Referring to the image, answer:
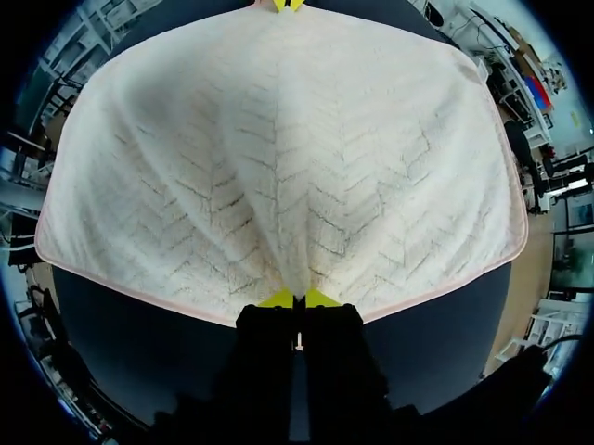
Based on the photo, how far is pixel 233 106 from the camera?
12.5cm

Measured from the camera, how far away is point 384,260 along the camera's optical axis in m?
0.121

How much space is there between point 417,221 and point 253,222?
113mm

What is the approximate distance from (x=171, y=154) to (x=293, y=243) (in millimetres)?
114

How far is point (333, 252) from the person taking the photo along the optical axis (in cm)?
11.6

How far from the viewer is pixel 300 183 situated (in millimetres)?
119

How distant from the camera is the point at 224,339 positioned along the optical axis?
0.386ft

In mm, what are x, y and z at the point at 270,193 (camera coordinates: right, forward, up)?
(-19, 118, 16)

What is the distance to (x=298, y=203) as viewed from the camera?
0.384 ft

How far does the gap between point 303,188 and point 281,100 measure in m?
0.073

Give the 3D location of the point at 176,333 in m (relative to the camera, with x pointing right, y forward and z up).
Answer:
(-0.102, 0.116, -0.092)

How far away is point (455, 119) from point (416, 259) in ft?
0.506

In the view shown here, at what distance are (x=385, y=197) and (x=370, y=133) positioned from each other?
49 mm

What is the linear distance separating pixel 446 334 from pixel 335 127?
0.216 metres

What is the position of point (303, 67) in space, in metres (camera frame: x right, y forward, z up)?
(0.002, 0.135, 0.137)

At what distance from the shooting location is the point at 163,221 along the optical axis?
0.113 meters

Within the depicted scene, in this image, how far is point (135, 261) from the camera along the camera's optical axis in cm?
11.3

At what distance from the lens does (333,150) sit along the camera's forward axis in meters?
0.126
